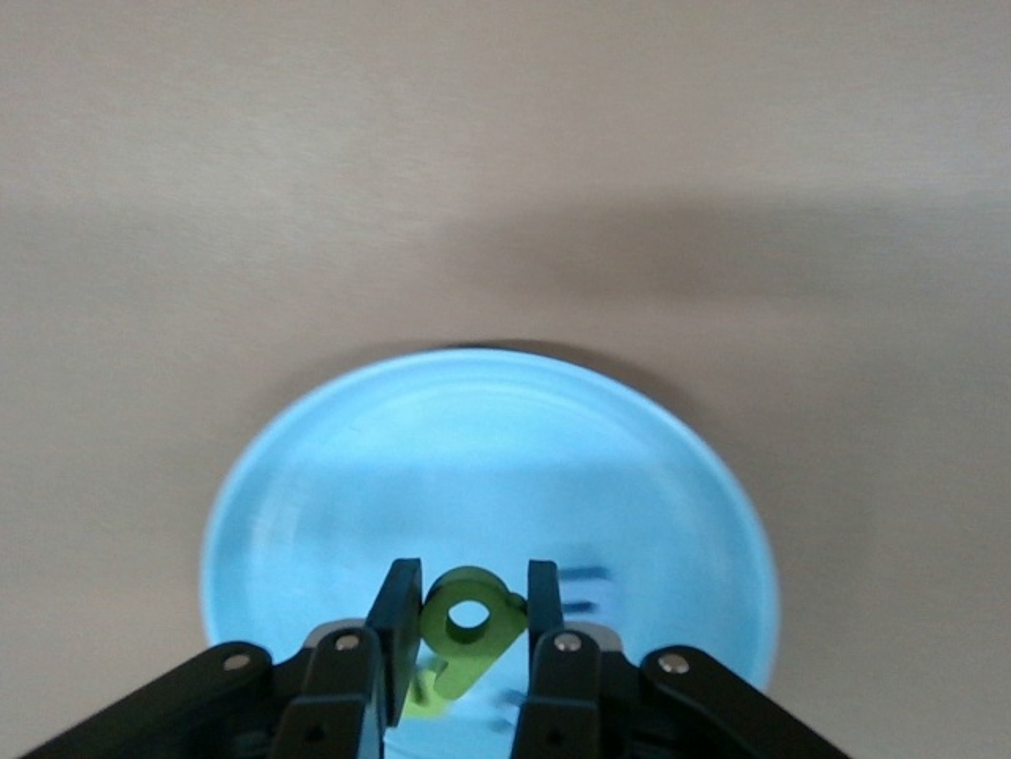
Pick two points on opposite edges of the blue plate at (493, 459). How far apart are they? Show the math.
Physical size ≈ 17.8 cm
Edge pixels: (220, 496), (758, 524)
Apparent size = √((758 - 220)² + (524 - 496)²) = 539 px
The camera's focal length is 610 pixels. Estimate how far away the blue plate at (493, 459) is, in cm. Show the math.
Distance from the camera = focal length × physical size / apparent size = 610 × 17.8 / 539 = 20.1 cm
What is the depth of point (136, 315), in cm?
21.8
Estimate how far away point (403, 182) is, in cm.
20.1
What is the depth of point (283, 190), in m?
0.204
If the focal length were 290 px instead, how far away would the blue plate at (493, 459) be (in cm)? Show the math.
Distance from the camera = focal length × physical size / apparent size = 290 × 17.8 / 539 = 9.6 cm
